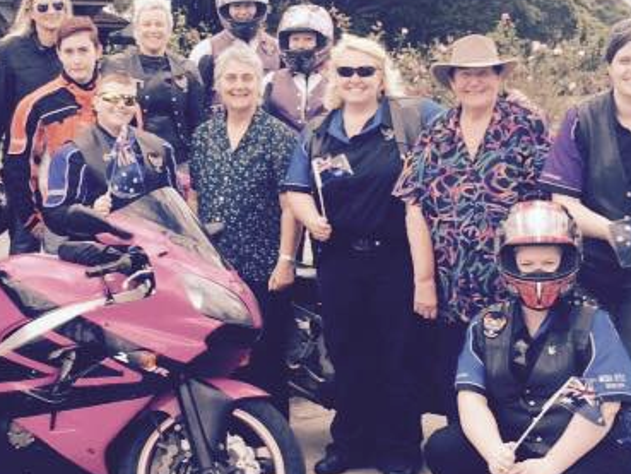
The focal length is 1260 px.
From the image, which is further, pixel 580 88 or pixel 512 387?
pixel 580 88

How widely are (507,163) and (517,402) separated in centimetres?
105

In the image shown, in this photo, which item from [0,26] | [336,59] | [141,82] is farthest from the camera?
[0,26]

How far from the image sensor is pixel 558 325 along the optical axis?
4.44m

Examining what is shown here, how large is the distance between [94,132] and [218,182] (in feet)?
2.11

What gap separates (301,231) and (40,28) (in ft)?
6.15

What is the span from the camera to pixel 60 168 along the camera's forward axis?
16.6 ft

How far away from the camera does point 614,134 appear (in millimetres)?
4713

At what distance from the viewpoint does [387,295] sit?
17.8 feet

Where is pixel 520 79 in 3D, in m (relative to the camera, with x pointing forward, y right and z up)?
(13.57, 2.18, 1.67)

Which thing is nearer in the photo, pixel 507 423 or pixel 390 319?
pixel 507 423

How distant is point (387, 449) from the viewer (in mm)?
5569

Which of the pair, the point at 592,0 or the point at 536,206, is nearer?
the point at 536,206

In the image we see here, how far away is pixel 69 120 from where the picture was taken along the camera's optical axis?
5.91 meters

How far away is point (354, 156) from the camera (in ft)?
17.4

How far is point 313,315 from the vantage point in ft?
19.7

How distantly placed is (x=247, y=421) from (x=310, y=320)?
1.61 m

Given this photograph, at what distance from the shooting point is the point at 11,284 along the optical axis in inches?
177

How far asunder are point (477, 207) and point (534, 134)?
376 millimetres

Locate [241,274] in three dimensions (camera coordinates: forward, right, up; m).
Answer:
(5.58, -0.33, -0.17)

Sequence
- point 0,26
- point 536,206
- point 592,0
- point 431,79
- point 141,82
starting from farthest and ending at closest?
point 592,0 → point 0,26 → point 431,79 → point 141,82 → point 536,206

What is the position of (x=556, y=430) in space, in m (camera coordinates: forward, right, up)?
(4.36, 0.83, -0.67)

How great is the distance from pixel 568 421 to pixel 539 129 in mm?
1311
